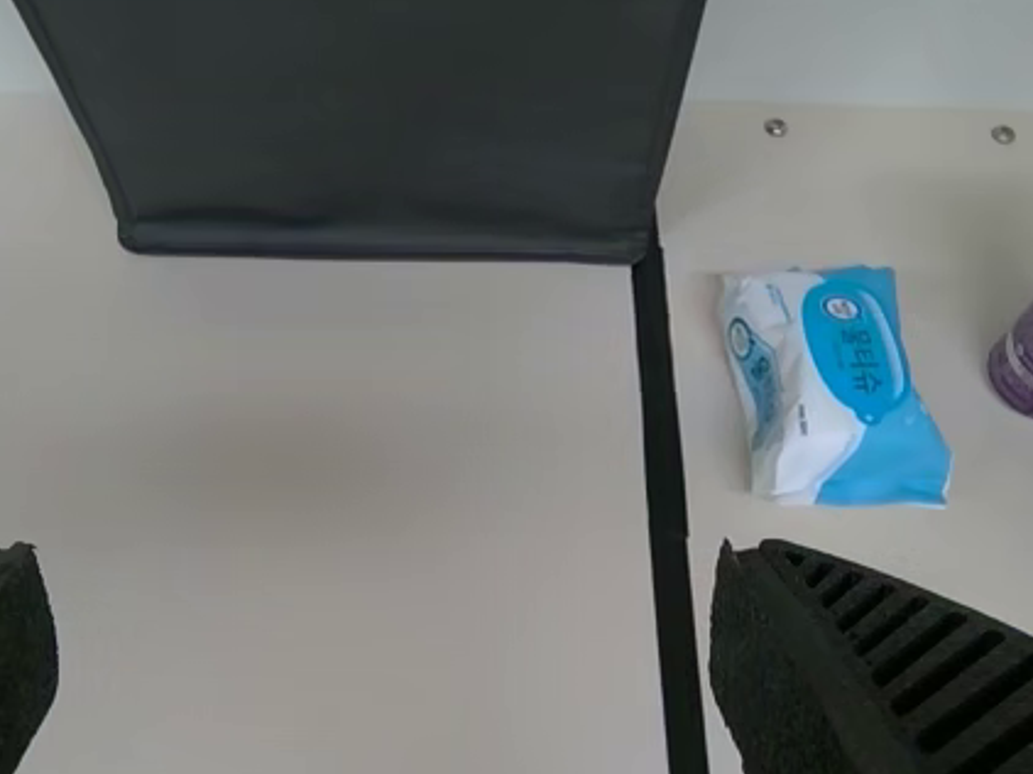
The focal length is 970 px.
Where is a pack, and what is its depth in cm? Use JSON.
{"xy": [838, 388], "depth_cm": 44.1}
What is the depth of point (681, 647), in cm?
45.0
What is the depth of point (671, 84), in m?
0.446
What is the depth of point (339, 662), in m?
0.446
